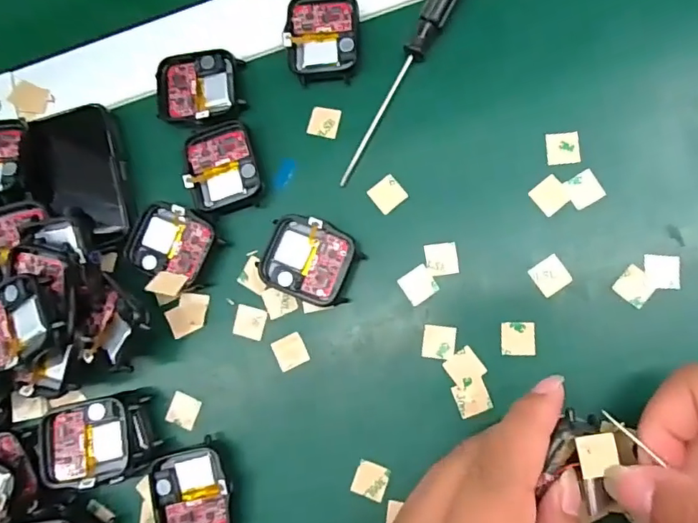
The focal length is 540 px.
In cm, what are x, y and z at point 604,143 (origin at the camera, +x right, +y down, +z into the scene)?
(12.3, -5.7, 24.7)

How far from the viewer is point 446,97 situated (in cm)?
26.6

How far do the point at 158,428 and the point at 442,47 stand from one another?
23.6cm

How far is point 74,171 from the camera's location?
1.038 feet

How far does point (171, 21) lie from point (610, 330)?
0.948ft

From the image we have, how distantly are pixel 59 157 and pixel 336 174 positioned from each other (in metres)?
0.156

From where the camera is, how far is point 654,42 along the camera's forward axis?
25.2 centimetres

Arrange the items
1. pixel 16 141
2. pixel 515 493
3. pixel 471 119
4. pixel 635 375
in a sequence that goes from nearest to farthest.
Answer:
pixel 515 493 → pixel 635 375 → pixel 471 119 → pixel 16 141

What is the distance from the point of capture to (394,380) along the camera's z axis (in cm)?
25.7

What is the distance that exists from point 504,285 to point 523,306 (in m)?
0.013

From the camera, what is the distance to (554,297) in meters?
0.244

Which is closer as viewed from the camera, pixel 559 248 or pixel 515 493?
pixel 515 493

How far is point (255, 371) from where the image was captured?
270mm

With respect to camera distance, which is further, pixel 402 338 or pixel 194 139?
pixel 194 139

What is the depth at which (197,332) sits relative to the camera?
282mm

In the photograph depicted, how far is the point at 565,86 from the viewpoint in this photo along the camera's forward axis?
0.256 metres

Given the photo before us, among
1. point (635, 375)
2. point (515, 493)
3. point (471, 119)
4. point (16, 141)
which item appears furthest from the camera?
point (16, 141)

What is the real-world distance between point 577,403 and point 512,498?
0.258 feet

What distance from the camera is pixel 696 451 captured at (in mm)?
195

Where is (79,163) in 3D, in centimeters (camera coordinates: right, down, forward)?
(-15.1, -5.6, 31.9)

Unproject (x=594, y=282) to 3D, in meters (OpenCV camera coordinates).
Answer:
(0.115, 0.010, 0.241)

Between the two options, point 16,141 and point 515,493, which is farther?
point 16,141

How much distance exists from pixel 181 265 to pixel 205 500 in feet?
0.368
